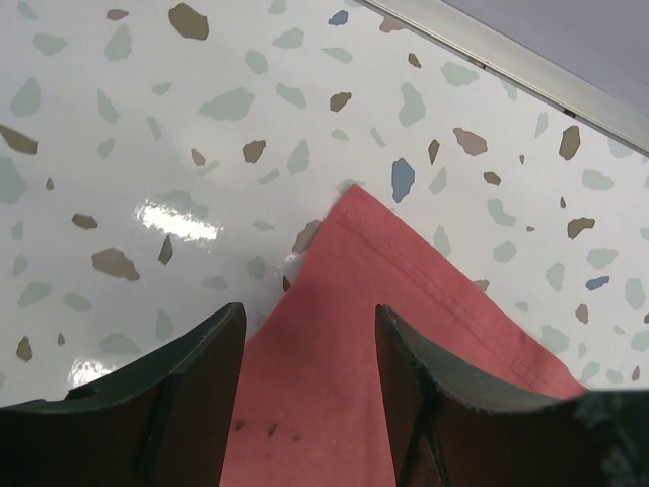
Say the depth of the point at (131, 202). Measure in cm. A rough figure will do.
17 cm

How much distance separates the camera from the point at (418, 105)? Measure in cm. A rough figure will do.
20 cm

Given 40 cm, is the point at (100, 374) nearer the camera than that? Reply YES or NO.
YES

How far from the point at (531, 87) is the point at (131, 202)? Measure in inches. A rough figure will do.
9 in

